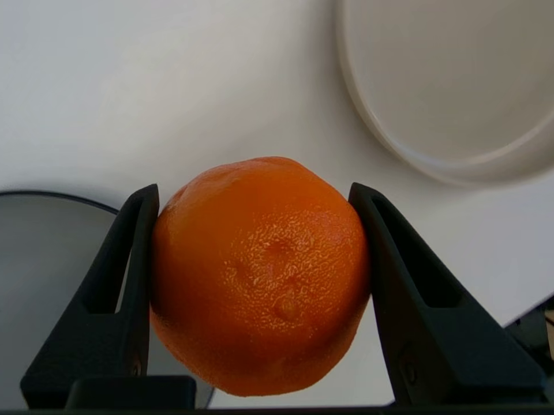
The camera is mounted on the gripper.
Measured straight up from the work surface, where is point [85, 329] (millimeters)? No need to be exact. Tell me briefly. It's 167 millimetres up.
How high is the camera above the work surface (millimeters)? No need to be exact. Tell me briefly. The camera is at 238 millimetres.
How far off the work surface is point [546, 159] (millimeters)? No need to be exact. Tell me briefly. Its height is 22 millimetres.
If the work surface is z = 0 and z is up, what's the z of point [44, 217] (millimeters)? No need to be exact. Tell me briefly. It's 17 millimetres up.
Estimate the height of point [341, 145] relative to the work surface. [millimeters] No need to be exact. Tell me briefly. It's 0 millimetres up.
